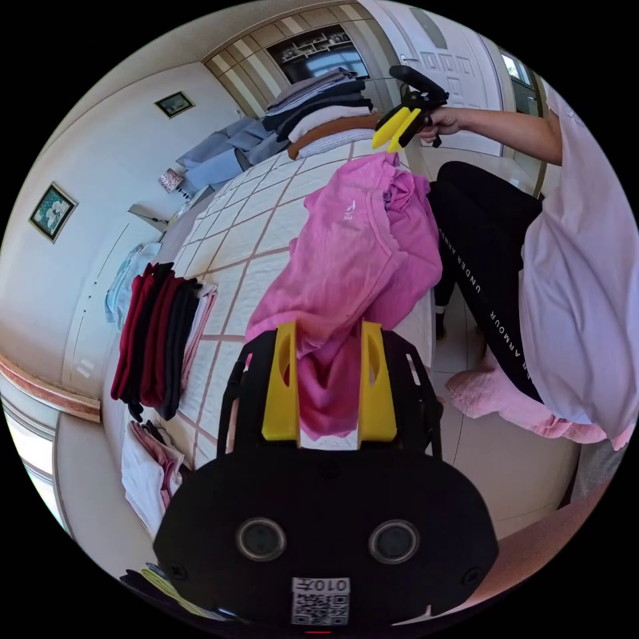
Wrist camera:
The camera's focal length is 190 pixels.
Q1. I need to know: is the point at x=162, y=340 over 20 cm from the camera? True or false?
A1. True

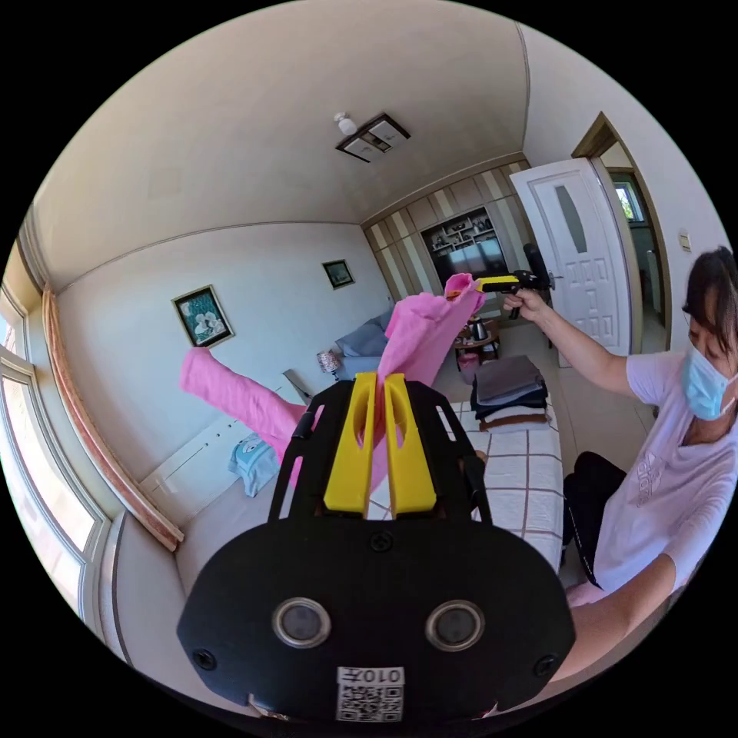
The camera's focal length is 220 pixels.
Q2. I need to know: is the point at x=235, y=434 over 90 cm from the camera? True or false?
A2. True

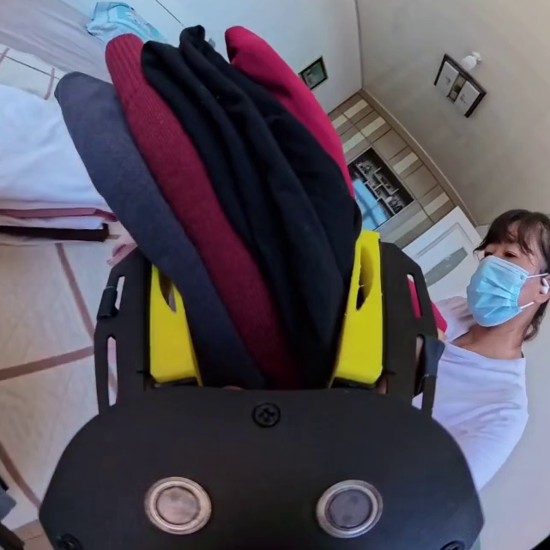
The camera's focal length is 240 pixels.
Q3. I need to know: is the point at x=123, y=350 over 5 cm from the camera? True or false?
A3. True

